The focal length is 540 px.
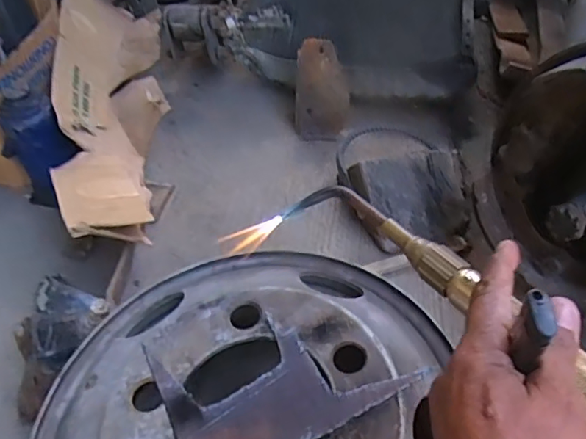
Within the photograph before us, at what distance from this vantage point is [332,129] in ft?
3.73

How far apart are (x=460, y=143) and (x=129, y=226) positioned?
0.66 meters

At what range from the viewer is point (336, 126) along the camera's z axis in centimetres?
113.6

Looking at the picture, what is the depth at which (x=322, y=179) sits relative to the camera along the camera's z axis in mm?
1049

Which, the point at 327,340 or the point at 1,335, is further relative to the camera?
the point at 1,335

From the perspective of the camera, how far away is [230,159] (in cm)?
110.2

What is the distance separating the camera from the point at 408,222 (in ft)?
2.93

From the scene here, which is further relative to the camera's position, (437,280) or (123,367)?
(123,367)

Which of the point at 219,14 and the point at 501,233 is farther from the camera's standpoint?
the point at 219,14

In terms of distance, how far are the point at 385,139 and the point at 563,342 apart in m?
0.89

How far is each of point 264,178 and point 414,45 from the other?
0.42 metres

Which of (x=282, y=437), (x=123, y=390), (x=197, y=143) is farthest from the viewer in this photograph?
(x=197, y=143)

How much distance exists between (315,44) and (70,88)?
463 mm

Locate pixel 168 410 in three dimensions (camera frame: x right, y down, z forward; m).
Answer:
(-0.117, 0.180, 0.519)

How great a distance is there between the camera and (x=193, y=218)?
997mm

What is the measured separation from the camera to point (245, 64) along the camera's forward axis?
4.185 ft

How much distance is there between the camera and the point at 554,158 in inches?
27.31

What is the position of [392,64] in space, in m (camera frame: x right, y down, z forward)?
(0.212, -0.330, 1.135)

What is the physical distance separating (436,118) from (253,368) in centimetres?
67.6

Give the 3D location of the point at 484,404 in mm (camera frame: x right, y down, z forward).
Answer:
(86, 83, 238)

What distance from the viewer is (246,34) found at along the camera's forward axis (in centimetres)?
121.1

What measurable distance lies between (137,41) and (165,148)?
0.29m

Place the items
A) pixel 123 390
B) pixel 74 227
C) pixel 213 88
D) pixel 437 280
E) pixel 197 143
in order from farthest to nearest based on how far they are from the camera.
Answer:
1. pixel 213 88
2. pixel 197 143
3. pixel 74 227
4. pixel 123 390
5. pixel 437 280
